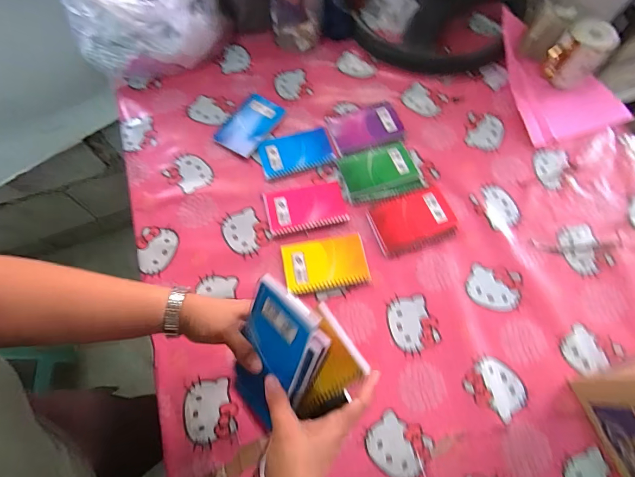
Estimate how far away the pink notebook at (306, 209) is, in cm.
61.2
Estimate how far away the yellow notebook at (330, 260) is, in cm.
57.8
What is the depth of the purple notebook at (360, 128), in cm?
67.8
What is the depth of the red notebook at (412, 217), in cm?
60.4
